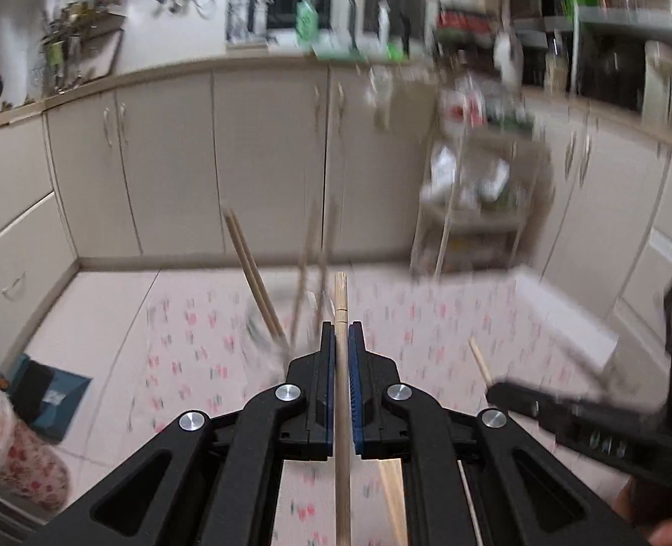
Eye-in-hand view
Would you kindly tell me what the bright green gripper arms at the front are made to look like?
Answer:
The gripper arms at the front are actually black, not bright green, and they look like jointed jaws with silver fasteners.
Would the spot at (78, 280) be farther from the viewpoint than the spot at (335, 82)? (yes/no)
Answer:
Yes.
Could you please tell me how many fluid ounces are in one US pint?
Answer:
16 US fluid ounces.
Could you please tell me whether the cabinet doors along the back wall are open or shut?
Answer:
The cabinet doors along the back wall are shut.
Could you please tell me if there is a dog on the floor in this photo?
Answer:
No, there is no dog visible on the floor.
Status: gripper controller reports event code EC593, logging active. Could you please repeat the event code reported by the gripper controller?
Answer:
The gripper controller reported event code EC593.
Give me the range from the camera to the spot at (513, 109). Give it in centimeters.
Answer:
About 74.9 centimeters.
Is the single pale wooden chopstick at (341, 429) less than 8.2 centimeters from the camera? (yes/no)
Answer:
No.
